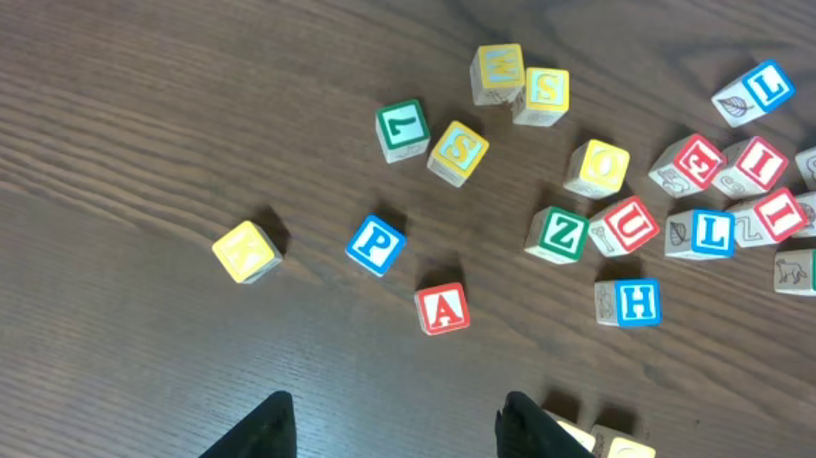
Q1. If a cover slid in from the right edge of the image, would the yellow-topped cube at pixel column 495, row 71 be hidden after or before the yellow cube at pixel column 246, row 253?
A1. before

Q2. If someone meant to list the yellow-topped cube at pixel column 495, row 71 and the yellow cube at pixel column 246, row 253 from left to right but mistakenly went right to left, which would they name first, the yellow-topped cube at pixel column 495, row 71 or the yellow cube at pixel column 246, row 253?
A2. the yellow-topped cube

